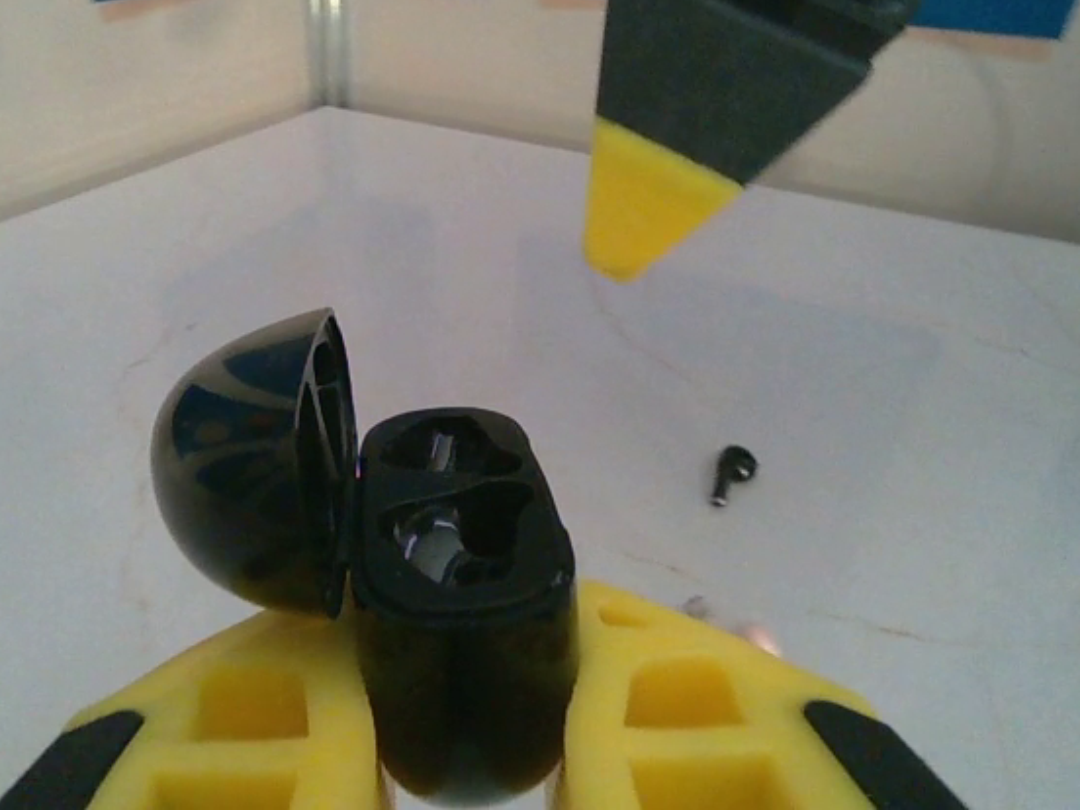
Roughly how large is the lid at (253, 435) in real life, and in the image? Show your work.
Real size: about 2.7 cm
Edge pixels: (253, 333), (253, 601)
Apparent size = 601 - 333 = 268 px
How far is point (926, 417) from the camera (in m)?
0.366
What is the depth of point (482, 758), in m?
0.068
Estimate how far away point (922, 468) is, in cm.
33.4
